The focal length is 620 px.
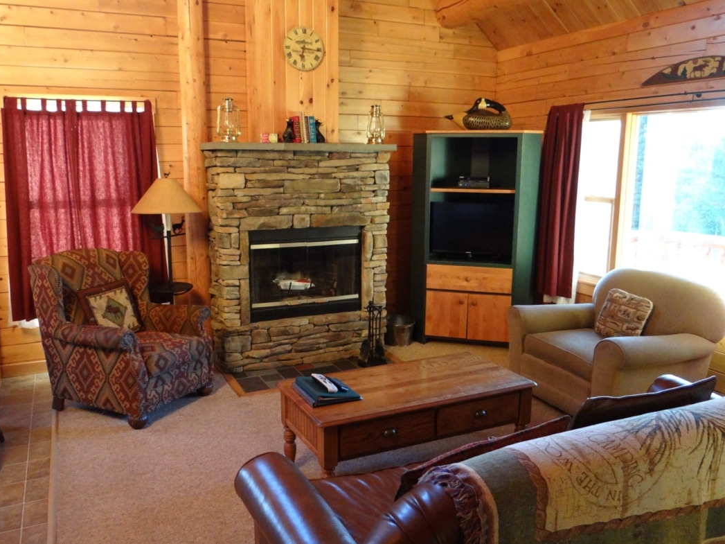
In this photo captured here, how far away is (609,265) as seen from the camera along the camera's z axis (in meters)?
4.79

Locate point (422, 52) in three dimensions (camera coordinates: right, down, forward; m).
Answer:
(0.52, -1.92, 5.46)

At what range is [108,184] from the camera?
14.4ft

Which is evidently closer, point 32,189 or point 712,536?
point 712,536

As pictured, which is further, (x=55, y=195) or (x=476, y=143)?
(x=476, y=143)

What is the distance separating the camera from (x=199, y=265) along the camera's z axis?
472cm

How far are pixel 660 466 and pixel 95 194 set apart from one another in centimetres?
397

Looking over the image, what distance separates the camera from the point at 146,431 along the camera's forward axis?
357 cm

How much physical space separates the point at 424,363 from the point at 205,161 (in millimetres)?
2287

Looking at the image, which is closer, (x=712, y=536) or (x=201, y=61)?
(x=712, y=536)

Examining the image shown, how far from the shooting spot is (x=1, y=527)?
2.69m

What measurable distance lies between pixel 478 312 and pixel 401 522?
3925mm

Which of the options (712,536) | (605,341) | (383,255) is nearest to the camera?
(712,536)

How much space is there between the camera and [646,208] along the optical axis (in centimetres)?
456

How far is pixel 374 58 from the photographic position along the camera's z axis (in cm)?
528

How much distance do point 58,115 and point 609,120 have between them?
13.0 feet

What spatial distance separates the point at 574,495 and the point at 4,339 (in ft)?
13.7

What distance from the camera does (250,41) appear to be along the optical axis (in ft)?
15.0

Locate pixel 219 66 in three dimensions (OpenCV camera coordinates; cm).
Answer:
(-107, -154, 464)

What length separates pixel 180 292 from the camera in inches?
173

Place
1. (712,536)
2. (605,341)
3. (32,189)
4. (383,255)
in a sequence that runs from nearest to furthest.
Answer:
(712,536), (605,341), (32,189), (383,255)

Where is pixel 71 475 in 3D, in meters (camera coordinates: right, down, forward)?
(-1.45, 1.01, 3.08)

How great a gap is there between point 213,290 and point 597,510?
3.63 metres
